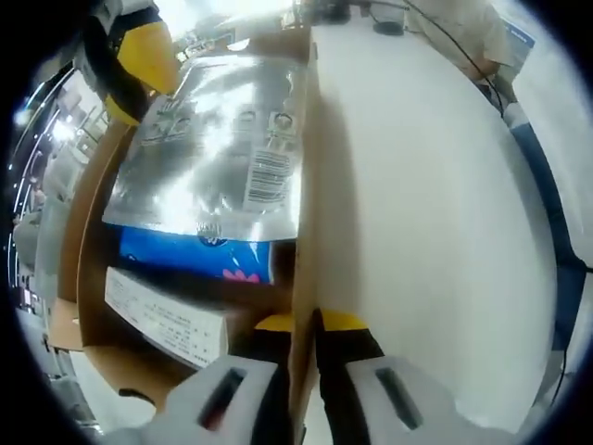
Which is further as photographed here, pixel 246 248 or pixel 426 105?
pixel 426 105

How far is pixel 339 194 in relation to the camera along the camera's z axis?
0.455 ft

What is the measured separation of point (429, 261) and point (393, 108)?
15.4 centimetres

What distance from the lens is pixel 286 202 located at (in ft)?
0.271

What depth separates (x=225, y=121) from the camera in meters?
0.092

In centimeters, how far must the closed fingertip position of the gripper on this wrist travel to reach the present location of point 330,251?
3.8

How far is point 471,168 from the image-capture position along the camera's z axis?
0.131 meters

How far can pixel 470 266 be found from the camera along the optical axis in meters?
0.107

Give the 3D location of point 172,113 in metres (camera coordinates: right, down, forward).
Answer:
(-0.088, -0.073, 0.090)

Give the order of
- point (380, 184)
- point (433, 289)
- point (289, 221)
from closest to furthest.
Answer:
point (289, 221) < point (433, 289) < point (380, 184)

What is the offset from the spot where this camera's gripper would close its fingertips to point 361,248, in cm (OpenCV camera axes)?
(3.8, -3.5, 0.0)

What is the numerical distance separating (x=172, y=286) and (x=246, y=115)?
0.108 metres

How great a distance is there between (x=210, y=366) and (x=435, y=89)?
32.8 centimetres

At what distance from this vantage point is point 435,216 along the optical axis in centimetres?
12.3

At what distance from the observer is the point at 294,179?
86mm

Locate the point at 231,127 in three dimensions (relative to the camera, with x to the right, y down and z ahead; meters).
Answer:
(-0.041, -0.053, 0.091)

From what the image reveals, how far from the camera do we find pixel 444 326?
0.321 ft

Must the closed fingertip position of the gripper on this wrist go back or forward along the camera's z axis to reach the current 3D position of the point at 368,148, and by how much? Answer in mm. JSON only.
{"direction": "forward", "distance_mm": 24}

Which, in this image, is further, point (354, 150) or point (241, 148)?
point (354, 150)

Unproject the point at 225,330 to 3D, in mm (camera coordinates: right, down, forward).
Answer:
(-34, 43, 68)

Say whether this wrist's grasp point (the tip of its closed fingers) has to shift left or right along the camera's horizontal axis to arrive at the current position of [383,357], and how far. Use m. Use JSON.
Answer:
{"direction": "right", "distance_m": 0.032}

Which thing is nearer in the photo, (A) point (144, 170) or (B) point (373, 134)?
(A) point (144, 170)

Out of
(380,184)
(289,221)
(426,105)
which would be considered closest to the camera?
(289,221)

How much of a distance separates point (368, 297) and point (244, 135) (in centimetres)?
11.8

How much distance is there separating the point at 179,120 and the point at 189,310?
0.109 metres

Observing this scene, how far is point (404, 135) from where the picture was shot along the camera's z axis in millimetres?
149

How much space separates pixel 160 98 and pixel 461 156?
26.2 centimetres
